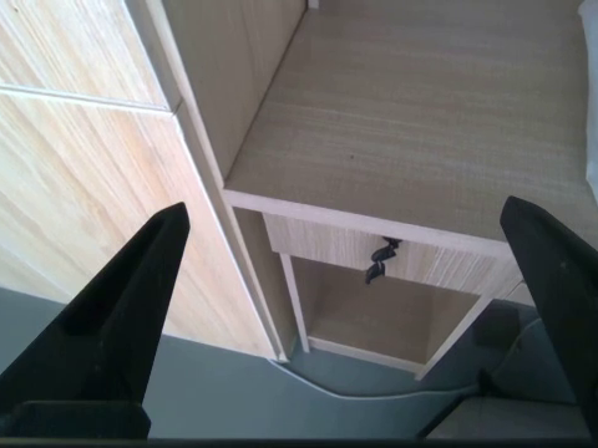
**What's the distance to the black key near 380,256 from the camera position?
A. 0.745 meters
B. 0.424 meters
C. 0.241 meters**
B.

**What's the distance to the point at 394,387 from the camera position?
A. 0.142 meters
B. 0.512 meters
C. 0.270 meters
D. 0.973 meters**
D.

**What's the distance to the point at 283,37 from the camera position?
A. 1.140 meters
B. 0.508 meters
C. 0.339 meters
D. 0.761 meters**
B.

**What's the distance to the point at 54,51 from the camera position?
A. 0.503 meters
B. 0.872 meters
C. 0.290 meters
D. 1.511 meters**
C.

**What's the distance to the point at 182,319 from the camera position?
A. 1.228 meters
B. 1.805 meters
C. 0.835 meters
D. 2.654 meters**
C.

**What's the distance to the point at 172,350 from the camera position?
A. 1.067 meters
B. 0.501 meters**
A.

